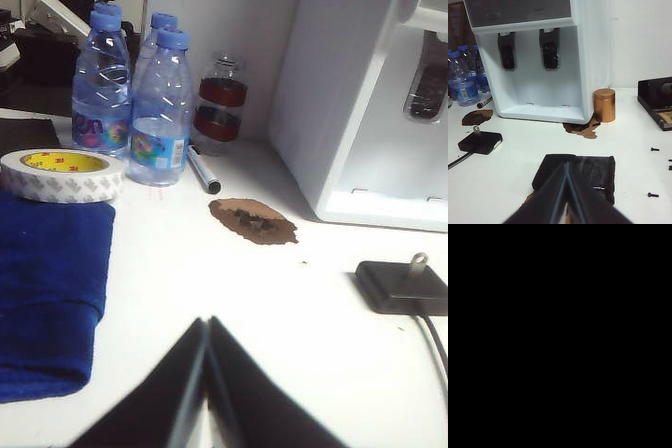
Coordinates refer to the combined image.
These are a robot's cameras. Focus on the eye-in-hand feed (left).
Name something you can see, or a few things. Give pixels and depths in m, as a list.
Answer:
- stick (417, 267): 0.375 m

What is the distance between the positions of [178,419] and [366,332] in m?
0.300

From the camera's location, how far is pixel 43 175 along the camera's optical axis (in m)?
0.370

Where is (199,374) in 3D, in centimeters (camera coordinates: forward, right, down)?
(7.9, -0.5, 2.8)

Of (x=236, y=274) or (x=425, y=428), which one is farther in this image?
(x=236, y=274)

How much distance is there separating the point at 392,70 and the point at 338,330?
25.9 centimetres

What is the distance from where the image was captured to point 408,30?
0.398 m

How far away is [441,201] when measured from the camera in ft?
1.766

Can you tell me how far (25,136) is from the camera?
511 mm

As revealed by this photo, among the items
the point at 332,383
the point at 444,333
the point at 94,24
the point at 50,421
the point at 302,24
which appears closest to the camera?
the point at 50,421

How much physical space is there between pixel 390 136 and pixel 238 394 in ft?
1.510

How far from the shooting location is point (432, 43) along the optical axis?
1.309ft

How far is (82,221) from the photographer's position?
36.0 cm

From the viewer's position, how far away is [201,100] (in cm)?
57.4

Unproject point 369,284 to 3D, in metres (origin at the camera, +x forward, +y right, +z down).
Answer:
(0.364, 0.123, 0.051)

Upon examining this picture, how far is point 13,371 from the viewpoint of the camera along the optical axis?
23.0cm

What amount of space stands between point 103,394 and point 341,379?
0.162 metres

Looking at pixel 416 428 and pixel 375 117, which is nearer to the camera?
pixel 416 428
